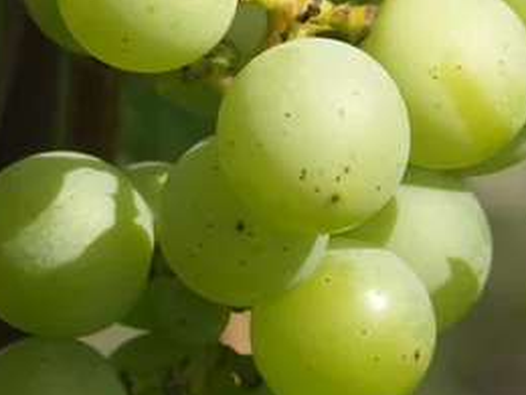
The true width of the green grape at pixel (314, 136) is 16 mm.
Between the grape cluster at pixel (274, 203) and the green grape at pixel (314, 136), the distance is 7 mm.
